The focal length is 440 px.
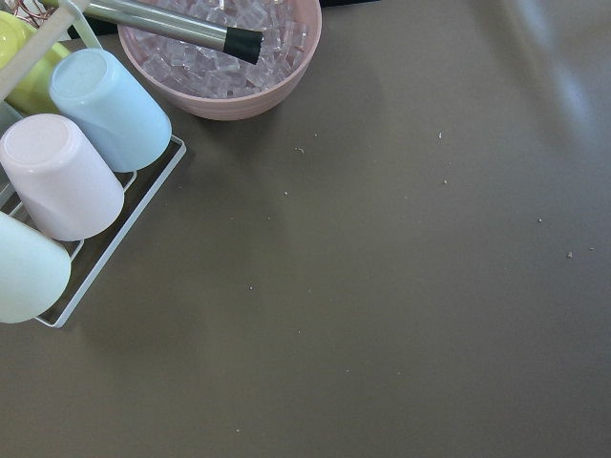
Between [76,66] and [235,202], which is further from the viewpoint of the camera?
[235,202]

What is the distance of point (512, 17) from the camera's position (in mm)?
580

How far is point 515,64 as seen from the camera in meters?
0.56

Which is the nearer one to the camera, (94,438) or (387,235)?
(94,438)

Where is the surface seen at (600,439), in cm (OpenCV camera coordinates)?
(29.0, 20.5, 43.3)

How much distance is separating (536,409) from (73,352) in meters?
0.45

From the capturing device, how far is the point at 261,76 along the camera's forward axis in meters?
0.49

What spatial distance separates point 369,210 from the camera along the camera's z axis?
1.599 ft

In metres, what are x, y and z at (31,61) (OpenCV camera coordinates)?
(-0.205, -0.127, 0.330)

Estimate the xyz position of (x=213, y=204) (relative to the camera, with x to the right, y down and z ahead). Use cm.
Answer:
(-9.9, -2.9, 47.7)

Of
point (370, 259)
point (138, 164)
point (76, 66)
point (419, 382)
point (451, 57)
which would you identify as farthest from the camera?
point (451, 57)

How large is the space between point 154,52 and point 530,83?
447mm

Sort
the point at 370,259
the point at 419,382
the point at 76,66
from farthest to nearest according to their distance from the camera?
the point at 370,259
the point at 419,382
the point at 76,66

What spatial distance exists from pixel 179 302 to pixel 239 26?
0.31 m

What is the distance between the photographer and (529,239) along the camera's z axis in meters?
0.49

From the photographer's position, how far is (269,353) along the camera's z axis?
436 millimetres

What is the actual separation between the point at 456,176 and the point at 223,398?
0.34 meters

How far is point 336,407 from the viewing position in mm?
425

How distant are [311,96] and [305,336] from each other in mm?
277

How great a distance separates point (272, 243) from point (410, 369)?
188mm

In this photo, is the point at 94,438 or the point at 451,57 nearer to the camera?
the point at 94,438

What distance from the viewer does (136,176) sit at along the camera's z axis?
1.552 feet

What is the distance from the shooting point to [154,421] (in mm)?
411
